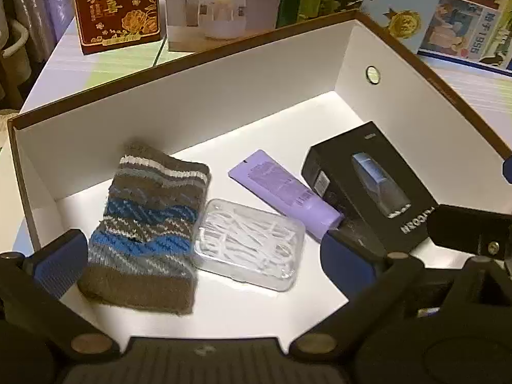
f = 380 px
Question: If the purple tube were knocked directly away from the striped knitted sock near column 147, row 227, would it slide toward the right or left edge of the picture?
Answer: Right.

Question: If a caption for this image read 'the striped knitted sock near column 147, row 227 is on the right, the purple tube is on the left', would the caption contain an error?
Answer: Yes.

